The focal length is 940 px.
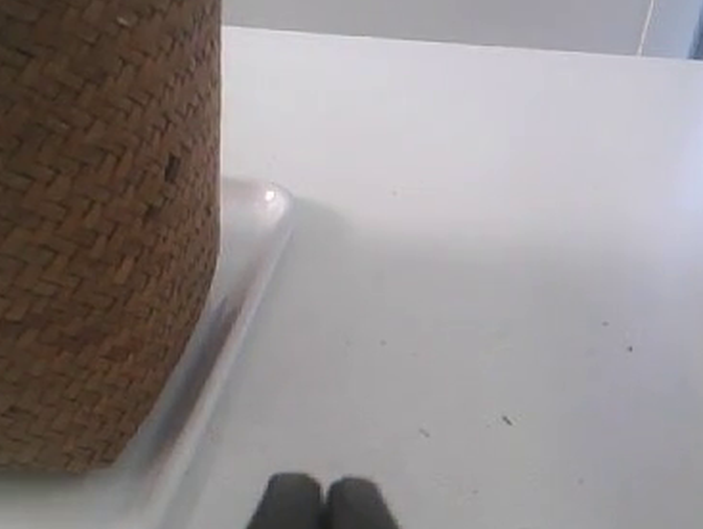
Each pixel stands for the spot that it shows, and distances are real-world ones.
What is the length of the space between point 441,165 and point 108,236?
0.993 feet

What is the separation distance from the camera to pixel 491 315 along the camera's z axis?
16.75 inches

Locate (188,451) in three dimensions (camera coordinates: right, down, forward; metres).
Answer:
(-0.059, 0.068, 0.340)

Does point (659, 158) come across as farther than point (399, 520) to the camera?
Yes

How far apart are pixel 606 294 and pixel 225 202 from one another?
0.197m

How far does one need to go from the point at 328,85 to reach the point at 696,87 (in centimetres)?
25.2

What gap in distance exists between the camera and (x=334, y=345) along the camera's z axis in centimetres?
40.1

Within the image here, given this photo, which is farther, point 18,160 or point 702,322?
point 702,322

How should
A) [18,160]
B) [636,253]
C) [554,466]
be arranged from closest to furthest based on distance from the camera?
1. [18,160]
2. [554,466]
3. [636,253]

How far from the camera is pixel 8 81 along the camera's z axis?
9.02 inches

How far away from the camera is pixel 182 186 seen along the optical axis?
1.026 ft

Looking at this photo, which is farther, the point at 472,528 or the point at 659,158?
the point at 659,158

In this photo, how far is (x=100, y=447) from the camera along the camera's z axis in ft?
1.026

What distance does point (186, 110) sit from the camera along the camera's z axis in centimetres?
29.9

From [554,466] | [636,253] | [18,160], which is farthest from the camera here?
[636,253]

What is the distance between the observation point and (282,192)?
1.645 feet

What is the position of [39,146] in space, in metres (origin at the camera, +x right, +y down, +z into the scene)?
(-0.081, -0.030, 0.243)

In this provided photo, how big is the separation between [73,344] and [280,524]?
200mm

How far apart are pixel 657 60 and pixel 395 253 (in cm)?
34.1

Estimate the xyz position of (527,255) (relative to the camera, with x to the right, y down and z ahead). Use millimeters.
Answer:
(87, -4, 469)

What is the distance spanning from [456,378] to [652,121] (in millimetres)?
299

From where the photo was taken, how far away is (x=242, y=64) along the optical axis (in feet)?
2.168

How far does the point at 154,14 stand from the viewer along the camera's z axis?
0.858 ft
